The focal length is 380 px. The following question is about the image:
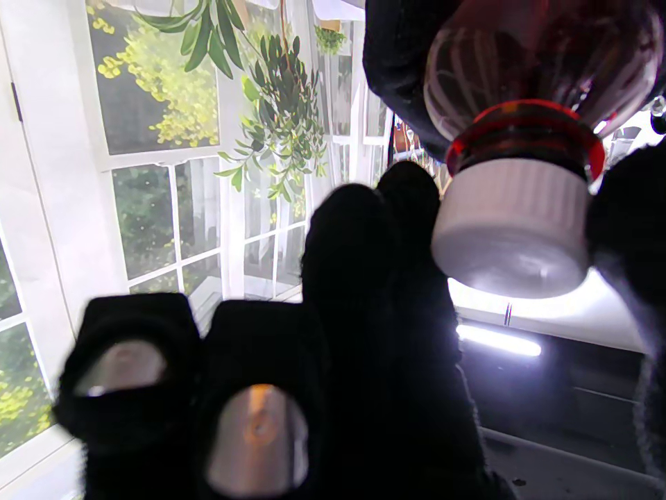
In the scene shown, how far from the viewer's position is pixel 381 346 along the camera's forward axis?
95 mm

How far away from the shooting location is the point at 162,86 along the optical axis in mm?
505

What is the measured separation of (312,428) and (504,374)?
2718 mm

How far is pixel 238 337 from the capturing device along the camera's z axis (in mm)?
76

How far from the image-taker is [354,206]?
9.9cm

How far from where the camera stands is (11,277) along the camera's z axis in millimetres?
400

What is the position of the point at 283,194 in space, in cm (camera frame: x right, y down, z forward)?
(-11.1, -12.2, 83.3)

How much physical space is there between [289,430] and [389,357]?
3.6 centimetres

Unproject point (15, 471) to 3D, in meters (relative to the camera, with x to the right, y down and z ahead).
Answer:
(-0.413, 0.288, 0.460)

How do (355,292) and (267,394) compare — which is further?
(355,292)

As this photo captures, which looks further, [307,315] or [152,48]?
[152,48]

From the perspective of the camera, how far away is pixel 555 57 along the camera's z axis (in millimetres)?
107

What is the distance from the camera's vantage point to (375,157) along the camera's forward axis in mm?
1293

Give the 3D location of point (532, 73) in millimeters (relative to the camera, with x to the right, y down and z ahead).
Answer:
(55, -49, 109)

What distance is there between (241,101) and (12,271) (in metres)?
0.427

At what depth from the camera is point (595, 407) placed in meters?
2.222

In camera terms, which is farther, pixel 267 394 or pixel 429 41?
pixel 429 41

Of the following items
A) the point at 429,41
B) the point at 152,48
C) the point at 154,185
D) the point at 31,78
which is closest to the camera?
the point at 429,41

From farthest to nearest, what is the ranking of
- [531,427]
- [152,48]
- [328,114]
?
1. [531,427]
2. [328,114]
3. [152,48]

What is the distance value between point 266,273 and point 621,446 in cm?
229.8

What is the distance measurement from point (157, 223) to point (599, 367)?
2674 mm

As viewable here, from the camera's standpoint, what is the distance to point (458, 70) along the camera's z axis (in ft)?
0.382

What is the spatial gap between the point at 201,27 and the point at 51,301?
432 mm
